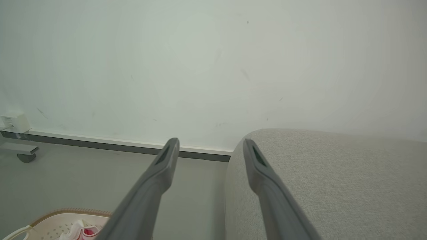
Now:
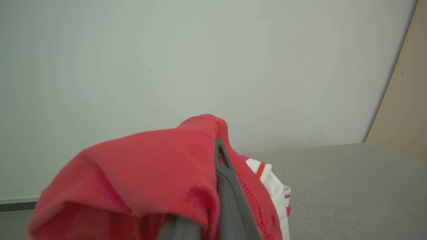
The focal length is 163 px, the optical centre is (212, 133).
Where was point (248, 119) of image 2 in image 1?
[348, 87]
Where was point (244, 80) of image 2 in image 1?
[357, 34]
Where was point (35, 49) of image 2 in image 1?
out of view
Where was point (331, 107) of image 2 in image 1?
out of view
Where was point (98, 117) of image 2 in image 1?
[183, 67]
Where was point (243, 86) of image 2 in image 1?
[354, 41]
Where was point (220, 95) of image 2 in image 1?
[320, 52]
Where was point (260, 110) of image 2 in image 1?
[367, 77]
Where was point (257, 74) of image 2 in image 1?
[377, 26]
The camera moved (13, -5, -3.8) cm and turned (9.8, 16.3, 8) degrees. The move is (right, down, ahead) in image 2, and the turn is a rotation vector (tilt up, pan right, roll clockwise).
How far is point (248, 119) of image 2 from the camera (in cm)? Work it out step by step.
Match in image 1: (348, 87)
Lens distortion: too large to triangulate
Depth ≈ 77.2 cm
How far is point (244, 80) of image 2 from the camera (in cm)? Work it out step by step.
Match in image 1: (357, 34)
Lens distortion: too large to triangulate
Depth ≈ 70.0 cm
